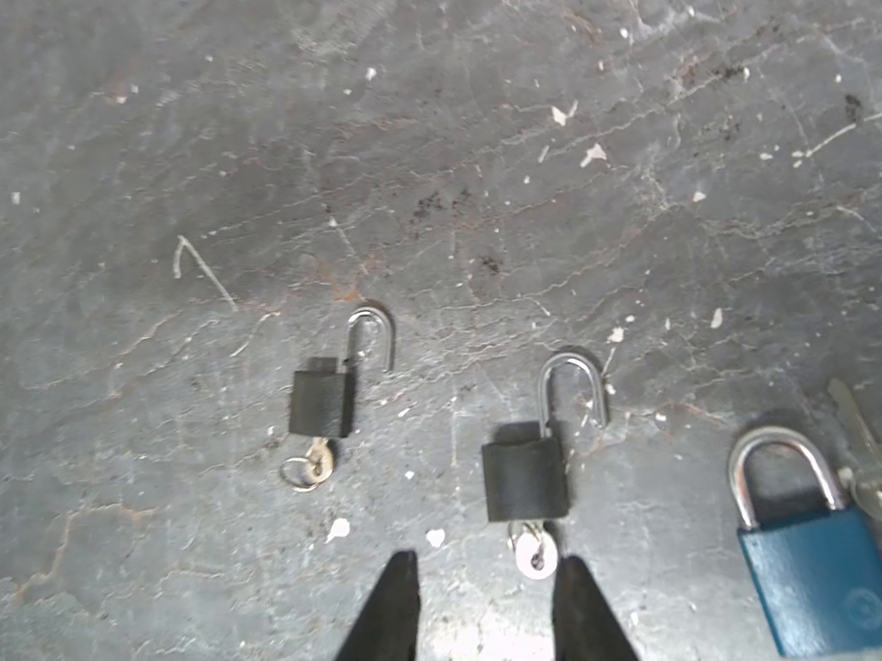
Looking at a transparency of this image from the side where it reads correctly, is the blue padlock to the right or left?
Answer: Right
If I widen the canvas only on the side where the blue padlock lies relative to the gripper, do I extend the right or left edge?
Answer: Right
